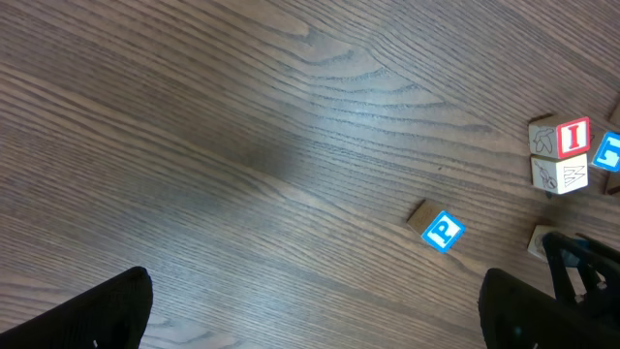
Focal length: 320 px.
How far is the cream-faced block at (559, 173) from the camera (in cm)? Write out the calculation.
Physical size ≈ 3.0 cm
Edges: (559, 160), (560, 193)
Apparent size = sqrt((560 - 559)^2 + (193 - 160)^2) = 33 px
Depth = focal length * physical size / apparent size = 320 * 3.0 / 33 = 29.1 cm
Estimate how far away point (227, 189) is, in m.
0.27
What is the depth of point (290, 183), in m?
0.27
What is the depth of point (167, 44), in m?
0.23
